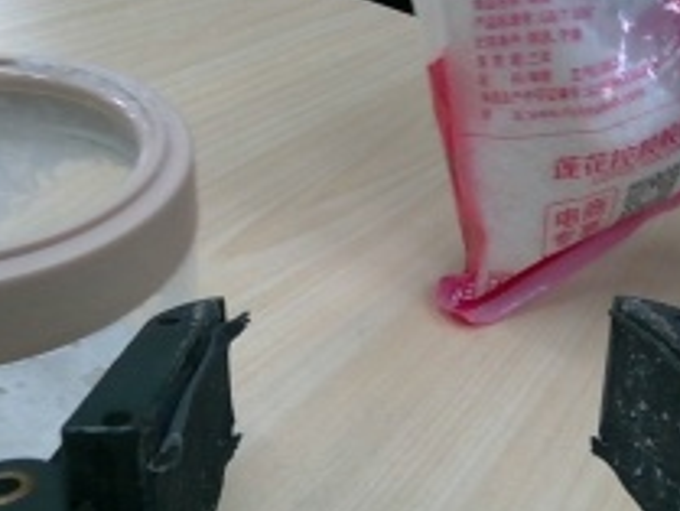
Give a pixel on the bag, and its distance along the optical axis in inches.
(593, 86), 8.4 inches
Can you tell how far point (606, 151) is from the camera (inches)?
8.7 inches
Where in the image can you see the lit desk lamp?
I can't answer that: there isn't a lit desk lamp in the photo.
